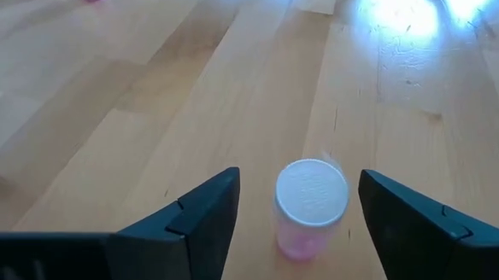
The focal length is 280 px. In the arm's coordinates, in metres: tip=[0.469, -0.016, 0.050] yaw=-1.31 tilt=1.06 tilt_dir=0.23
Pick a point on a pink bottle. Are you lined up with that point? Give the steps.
Pink bottle: pixel (312, 190)
Spot straight below the gripper: (301, 183)
Offset right in the picture: about 0.003 m
Offset up in the picture: about -0.009 m
Picture right, in the arm's axes = (cos(yaw), sin(yaw)) = (cos(-1.31), sin(-1.31)) = (0.258, -0.966)
Picture up, in the arm's axes = (-sin(yaw), cos(yaw)) = (0.966, 0.258)
Move = offset right * picture right + offset up * picture up = 0.003 * (0.258, -0.966) + (-0.009) * (0.966, 0.258) = (-0.008, -0.005) m
New position = tip + move = (0.469, -0.016) + (-0.008, -0.005) = (0.461, -0.021) m
Distance to move = sqrt((-0.008)^2 + (-0.005)^2) = 0.009 m
Lined up (within 0.02 m)? 0.009 < 0.02, so yes
